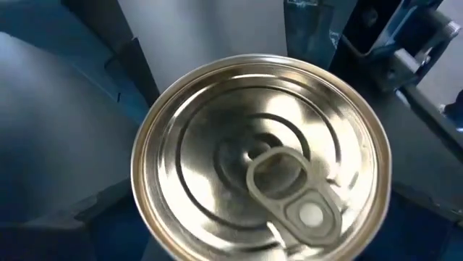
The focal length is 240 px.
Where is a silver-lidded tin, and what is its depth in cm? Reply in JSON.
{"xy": [257, 106], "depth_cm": 8.8}
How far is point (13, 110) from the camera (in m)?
0.16
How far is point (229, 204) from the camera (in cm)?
7.5
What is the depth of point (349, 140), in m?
0.08
